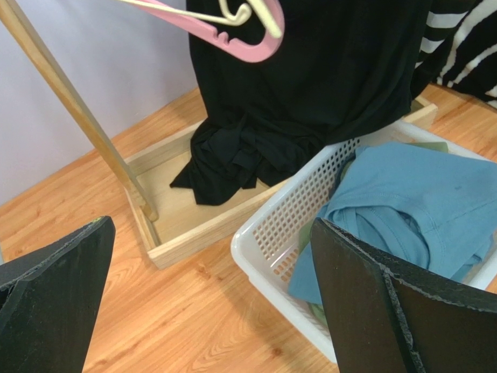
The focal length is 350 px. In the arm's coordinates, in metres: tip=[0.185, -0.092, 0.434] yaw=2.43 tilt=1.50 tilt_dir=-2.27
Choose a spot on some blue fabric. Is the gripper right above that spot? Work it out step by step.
Blue fabric: at (418, 199)
Going straight down, the gripper lands at: (282, 370)
Gap right in the picture ≈ 0.196 m
Gap up in the picture ≈ 0.168 m
Picture right, in the arm's axes = (cos(yaw), sin(yaw)) = (cos(2.43), sin(2.43)) = (-0.757, 0.653)
Picture up, in the arm's axes = (-sin(yaw), cos(yaw)) = (-0.653, -0.757)
Move = gap right × picture right + gap up × picture up = 0.196 × (-0.757, 0.653) + 0.168 × (-0.653, -0.757) = (-0.258, 0.001) m
Target = tip + move = (0.185, -0.092) + (-0.258, 0.001) = (-0.073, -0.091) m
Length of the move = √((-0.258)² + 0.001²) = 0.258 m
Lined up (within 0.02 m)? 0.258 ≥ 0.02, so no
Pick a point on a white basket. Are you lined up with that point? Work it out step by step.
White basket: at (265, 240)
Going straight down, the gripper lands at: (282, 370)
Gap right in the picture ≈ -0.004 m
Gap up in the picture ≈ 0.173 m
Picture right, in the arm's axes = (cos(yaw), sin(yaw)) = (cos(2.43), sin(2.43)) = (-0.757, 0.653)
Picture up, in the arm's axes = (-sin(yaw), cos(yaw)) = (-0.653, -0.757)
Move = gap right × picture right + gap up × picture up = -0.004 × (-0.757, 0.653) + 0.173 × (-0.653, -0.757) = (-0.110, -0.134) m
Target = tip + move = (0.185, -0.092) + (-0.110, -0.134) = (0.075, -0.226) m
Length of the move = √((-0.110)² + (-0.134)²) = 0.173 m
Lined up (within 0.02 m)? 0.173 ≥ 0.02, so no
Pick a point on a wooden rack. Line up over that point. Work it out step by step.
Wooden rack: at (205, 223)
Going straight down, the gripper lands at: (282, 370)
Gap right in the picture ≈ -0.101 m
Gap up in the picture ≈ 0.215 m
Picture right, in the arm's axes = (cos(yaw), sin(yaw)) = (cos(2.43), sin(2.43)) = (-0.757, 0.653)
Picture up, in the arm's axes = (-sin(yaw), cos(yaw)) = (-0.653, -0.757)
Move = gap right × picture right + gap up × picture up = -0.101 × (-0.757, 0.653) + 0.215 × (-0.653, -0.757) = (-0.064, -0.229) m
Target = tip + move = (0.185, -0.092) + (-0.064, -0.229) = (0.121, -0.321) m
Length of the move = √((-0.064)² + (-0.229)²) = 0.238 m
Already lined up (within 0.02 m)? 0.238 ≥ 0.02, so no
